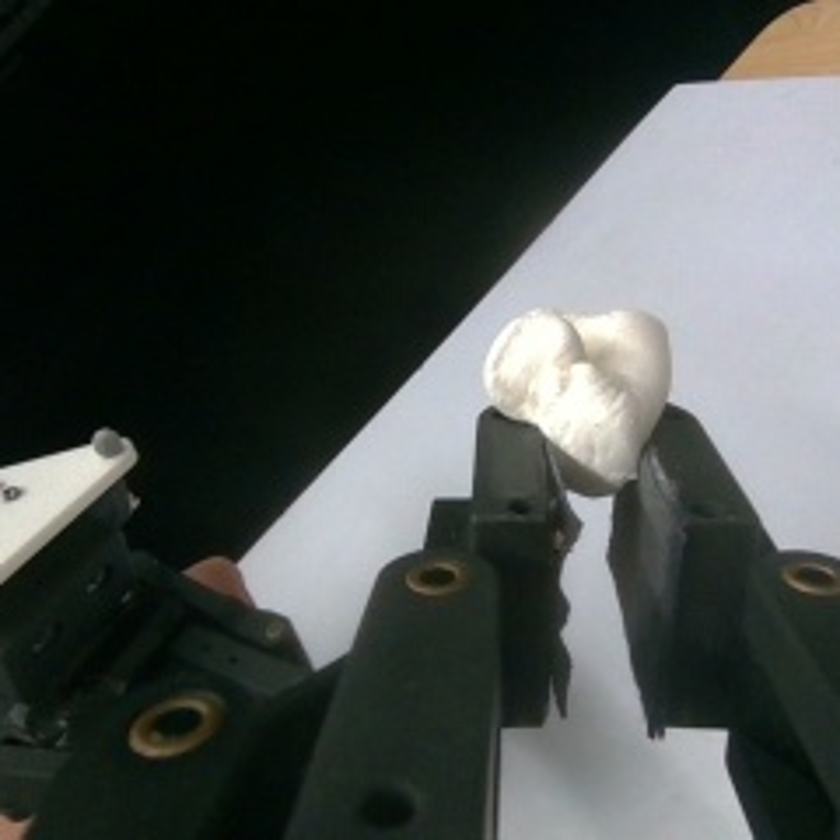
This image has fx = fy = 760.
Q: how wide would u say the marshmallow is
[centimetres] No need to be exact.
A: Around 2 centimeters
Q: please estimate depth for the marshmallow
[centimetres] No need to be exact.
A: Around 10 centimeters
